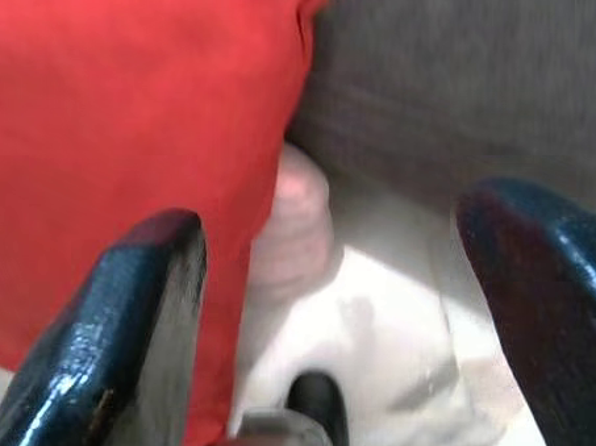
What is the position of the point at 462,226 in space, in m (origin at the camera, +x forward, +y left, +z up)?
(0.103, -0.031, -0.001)

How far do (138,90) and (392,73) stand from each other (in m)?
0.138

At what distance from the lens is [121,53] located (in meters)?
0.274

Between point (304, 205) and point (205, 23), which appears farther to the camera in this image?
point (304, 205)

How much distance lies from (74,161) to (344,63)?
16.9 cm

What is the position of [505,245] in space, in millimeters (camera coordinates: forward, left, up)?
(86, -33, -3)

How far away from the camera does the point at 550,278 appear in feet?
0.240

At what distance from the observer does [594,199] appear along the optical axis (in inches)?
11.60

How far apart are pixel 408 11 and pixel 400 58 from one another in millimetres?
24

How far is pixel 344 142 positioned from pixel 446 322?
14.99 inches

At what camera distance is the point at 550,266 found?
0.073 m

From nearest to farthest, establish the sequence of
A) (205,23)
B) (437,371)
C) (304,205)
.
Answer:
1. (205,23)
2. (304,205)
3. (437,371)

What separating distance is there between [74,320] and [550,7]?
27.3 cm

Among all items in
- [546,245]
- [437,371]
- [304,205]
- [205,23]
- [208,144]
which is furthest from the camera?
[437,371]

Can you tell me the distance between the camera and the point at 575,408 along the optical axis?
71 millimetres

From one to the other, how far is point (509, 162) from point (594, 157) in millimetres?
41

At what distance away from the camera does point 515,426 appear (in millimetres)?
637

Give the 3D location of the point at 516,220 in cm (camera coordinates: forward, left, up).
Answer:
(8.2, -3.3, 0.0)

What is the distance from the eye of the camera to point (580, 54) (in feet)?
0.867

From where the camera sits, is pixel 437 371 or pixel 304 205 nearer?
pixel 304 205

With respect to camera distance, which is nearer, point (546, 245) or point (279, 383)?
point (546, 245)

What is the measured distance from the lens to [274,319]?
679 mm

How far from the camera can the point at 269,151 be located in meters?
0.357
